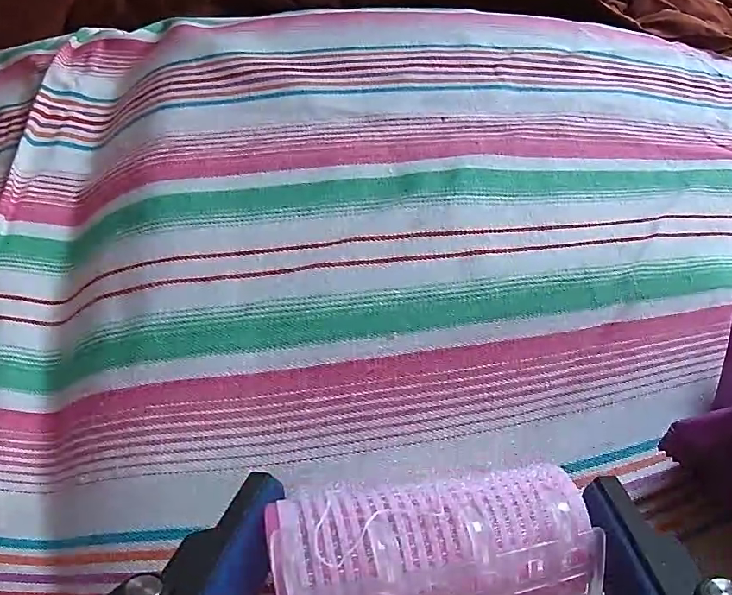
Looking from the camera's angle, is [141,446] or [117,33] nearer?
[141,446]

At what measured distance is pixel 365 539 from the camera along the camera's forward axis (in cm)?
8.3

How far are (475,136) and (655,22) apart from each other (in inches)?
8.41

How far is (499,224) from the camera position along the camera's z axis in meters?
0.166

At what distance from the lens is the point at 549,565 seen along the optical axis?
83 mm

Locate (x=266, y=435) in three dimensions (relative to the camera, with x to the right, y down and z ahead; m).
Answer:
(-0.025, 0.034, 0.128)

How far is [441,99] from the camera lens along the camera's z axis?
19.4cm

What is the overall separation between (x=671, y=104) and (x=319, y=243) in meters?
0.182

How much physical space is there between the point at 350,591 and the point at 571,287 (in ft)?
0.380

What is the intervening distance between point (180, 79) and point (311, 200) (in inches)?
3.47

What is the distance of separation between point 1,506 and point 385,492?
0.376 ft

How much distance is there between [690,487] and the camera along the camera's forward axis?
0.410 ft

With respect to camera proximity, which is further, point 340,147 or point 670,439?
point 340,147

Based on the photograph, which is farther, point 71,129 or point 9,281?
point 71,129

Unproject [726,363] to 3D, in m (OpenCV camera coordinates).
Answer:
(0.105, 0.018, 0.129)

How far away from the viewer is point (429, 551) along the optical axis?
0.081 meters

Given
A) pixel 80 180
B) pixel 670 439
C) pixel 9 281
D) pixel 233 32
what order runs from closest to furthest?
pixel 670 439 → pixel 9 281 → pixel 80 180 → pixel 233 32

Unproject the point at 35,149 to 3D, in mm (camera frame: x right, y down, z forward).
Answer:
(-134, -61, 177)

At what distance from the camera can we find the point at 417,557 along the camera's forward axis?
8.0cm

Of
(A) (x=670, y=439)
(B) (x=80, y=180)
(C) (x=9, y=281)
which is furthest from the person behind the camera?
(B) (x=80, y=180)

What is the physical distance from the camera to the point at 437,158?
0.580 feet

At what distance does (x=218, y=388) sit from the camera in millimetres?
134

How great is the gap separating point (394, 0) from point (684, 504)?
30.0cm
